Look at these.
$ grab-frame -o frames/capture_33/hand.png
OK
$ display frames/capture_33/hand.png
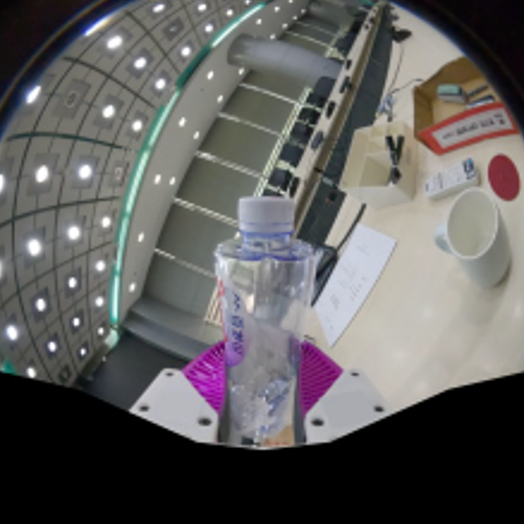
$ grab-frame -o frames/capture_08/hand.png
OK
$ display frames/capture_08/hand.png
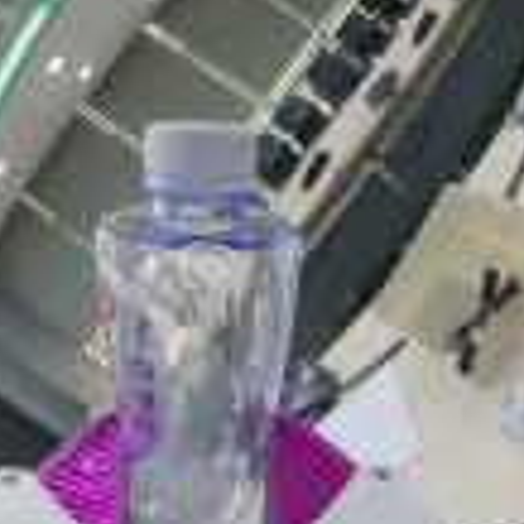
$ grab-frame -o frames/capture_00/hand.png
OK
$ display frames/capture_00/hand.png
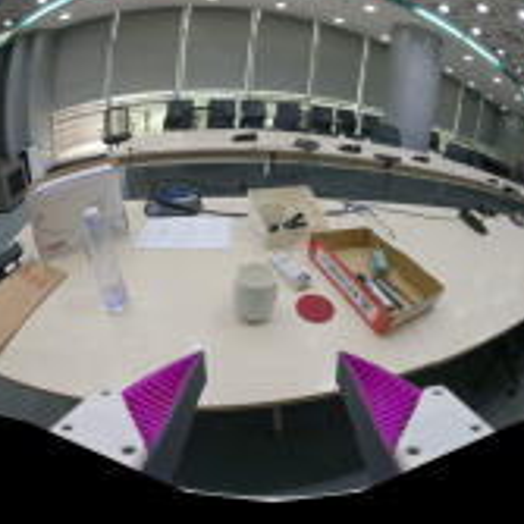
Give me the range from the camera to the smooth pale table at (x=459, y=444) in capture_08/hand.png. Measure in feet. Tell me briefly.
That's 1.4 feet.

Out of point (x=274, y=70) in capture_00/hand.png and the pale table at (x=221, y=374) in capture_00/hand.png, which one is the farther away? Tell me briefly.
That would be point (x=274, y=70) in capture_00/hand.png.

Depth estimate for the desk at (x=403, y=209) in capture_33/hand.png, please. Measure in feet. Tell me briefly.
Close to 1.2 feet.

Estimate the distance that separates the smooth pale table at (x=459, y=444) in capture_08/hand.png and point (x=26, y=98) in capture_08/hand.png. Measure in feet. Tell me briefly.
The distance is about 13.8 feet.

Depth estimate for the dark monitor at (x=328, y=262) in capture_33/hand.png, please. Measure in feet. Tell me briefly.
Somewhere near 2.1 feet.

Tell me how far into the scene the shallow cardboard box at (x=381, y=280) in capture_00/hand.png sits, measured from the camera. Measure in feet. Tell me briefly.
About 2.3 feet.

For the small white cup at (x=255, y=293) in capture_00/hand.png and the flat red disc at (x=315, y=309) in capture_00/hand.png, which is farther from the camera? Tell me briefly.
The flat red disc is deeper.

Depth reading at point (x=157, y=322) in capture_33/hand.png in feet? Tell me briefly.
That's 14.3 feet.

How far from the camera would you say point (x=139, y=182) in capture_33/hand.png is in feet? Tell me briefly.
Maybe 9.7 feet.

